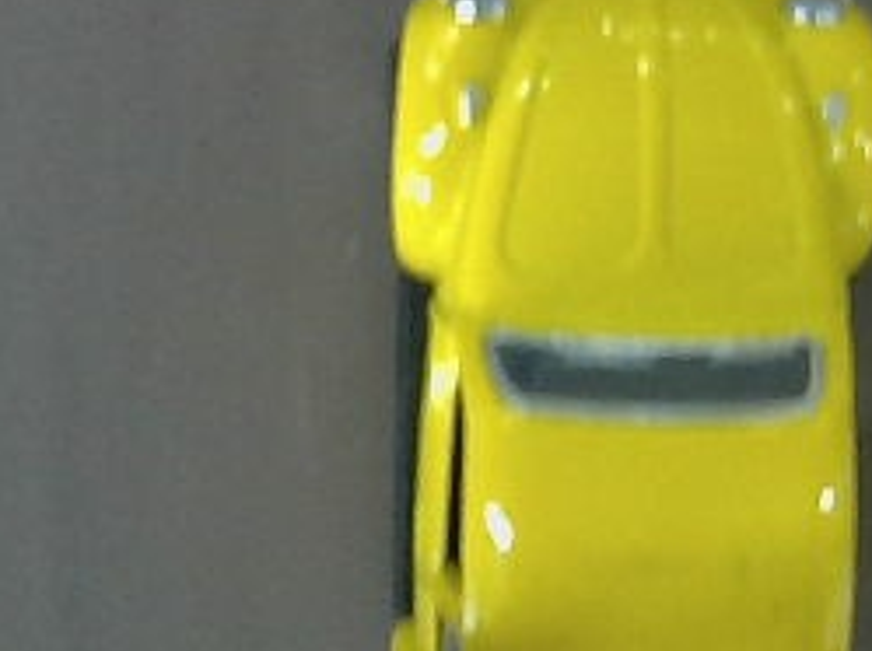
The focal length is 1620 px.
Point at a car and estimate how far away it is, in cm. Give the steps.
Location: (639, 477)
Edges: (414, 455), (856, 455)
Span in the image = 856 - 414 = 442 px
Real span ≈ 4.0 cm
Distance = focal length * real span / span in the image = 1620 * 4.0 / 442 = 14.7 cm
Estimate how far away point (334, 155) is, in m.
0.173
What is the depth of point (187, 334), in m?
0.175
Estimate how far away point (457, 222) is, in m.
0.147
